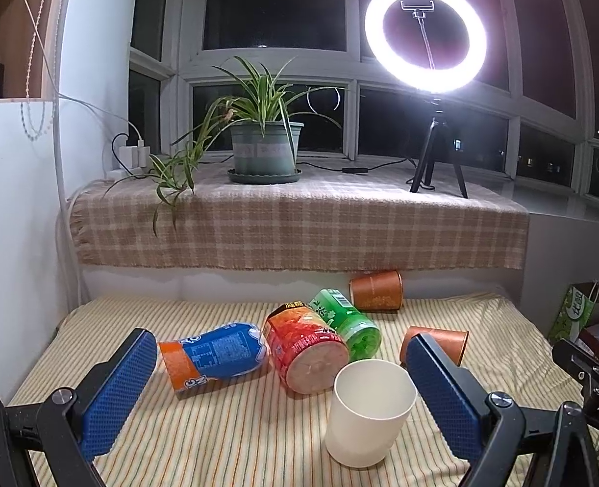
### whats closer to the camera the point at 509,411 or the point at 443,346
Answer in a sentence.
Of the point at 509,411 and the point at 443,346, nearest the camera position is the point at 509,411.

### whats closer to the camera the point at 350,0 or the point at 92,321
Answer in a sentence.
Of the point at 350,0 and the point at 92,321, nearest the camera position is the point at 92,321.

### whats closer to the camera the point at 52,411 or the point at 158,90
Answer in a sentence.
Of the point at 52,411 and the point at 158,90, nearest the camera position is the point at 52,411.

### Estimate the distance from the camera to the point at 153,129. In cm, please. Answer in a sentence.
The distance between the lens and the point at 153,129 is 101.5 cm.

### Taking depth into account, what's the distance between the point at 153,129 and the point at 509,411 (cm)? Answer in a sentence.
A string stretched from the point at 153,129 to the point at 509,411 would measure 124.1 cm.

